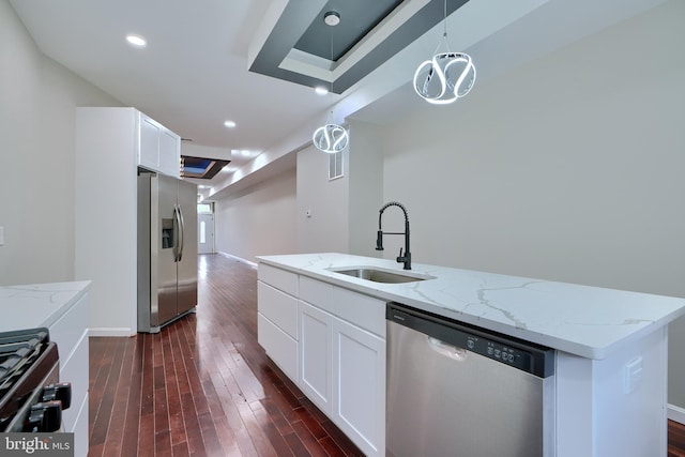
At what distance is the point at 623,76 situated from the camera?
2074 mm

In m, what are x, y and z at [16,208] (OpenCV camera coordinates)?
(-2.60, -0.16, 2.41)

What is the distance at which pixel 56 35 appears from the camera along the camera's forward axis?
2656mm

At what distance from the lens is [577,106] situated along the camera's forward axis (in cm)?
231

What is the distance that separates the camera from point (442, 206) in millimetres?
3393

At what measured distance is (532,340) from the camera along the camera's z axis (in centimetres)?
84

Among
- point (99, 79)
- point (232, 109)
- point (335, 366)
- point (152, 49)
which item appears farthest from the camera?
point (232, 109)

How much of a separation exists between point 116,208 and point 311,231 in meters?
2.57

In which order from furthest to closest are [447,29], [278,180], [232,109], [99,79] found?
1. [278,180]
2. [232,109]
3. [99,79]
4. [447,29]

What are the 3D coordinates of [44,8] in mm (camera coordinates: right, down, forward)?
(-2299, -1700, 2322)

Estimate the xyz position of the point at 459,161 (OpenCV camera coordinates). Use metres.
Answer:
(1.25, -0.72, 3.22)

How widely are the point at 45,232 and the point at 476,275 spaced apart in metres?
3.77

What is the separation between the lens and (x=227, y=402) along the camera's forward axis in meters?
2.05

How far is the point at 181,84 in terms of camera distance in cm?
357

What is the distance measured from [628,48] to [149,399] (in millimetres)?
4078

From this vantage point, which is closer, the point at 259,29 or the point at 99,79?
the point at 259,29

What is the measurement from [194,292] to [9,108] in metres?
2.65

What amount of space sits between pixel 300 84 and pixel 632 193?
298cm

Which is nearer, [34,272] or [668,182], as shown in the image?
[668,182]

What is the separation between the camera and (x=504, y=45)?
7.47 feet

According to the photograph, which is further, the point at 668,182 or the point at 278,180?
the point at 278,180

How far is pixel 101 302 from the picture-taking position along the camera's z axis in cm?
322

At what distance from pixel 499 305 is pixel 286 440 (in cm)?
140
